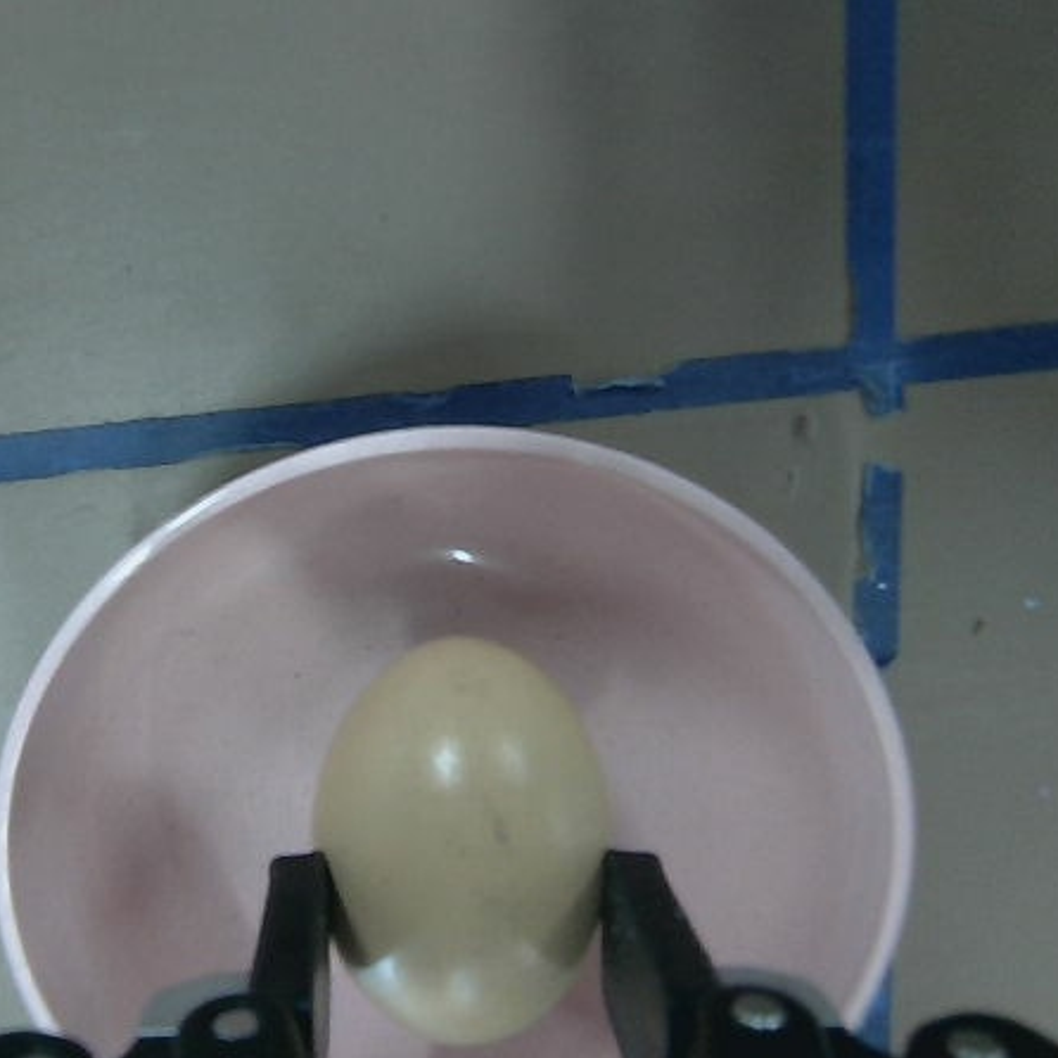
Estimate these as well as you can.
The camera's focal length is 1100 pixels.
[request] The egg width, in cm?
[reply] About 4.5 cm.
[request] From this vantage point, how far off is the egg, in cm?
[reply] 15.9 cm, roughly.
